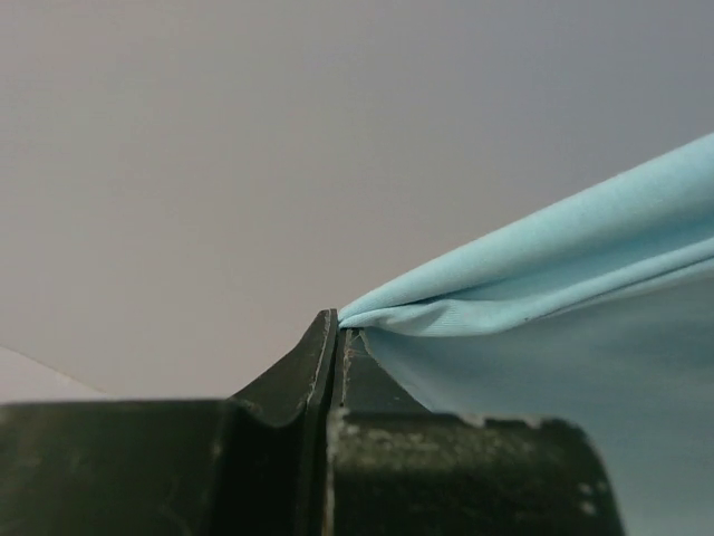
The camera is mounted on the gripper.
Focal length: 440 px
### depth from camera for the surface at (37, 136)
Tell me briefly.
About 36.1 centimeters.

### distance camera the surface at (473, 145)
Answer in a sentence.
It's 29.4 centimeters away.

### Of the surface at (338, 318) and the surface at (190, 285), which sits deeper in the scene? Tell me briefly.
Farther: the surface at (190, 285)

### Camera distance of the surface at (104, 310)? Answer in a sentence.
It's roughly 43.0 centimeters from the lens.

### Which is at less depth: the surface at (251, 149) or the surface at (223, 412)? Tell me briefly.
The surface at (223, 412), it seems.

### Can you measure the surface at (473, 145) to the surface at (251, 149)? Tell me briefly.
Straight line: 16.0 centimeters.

